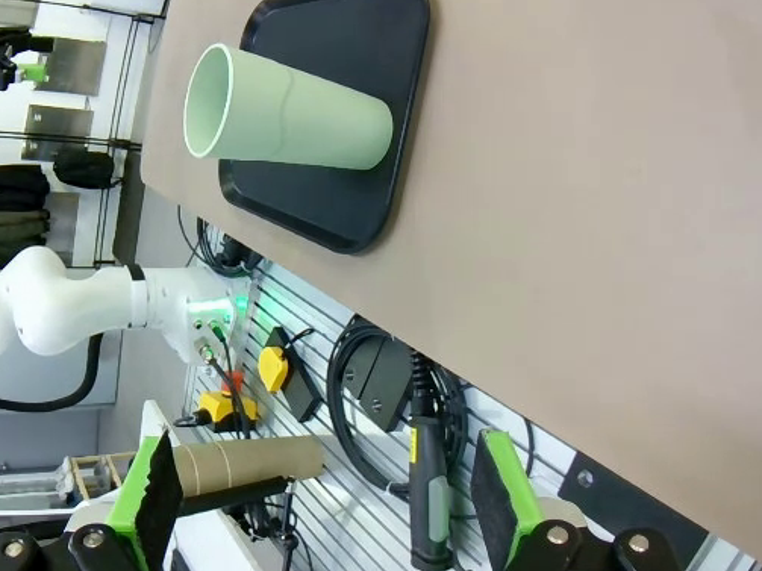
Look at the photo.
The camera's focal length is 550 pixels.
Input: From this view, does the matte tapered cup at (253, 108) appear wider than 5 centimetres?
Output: Yes.
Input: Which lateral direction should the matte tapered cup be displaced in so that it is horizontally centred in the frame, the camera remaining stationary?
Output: right
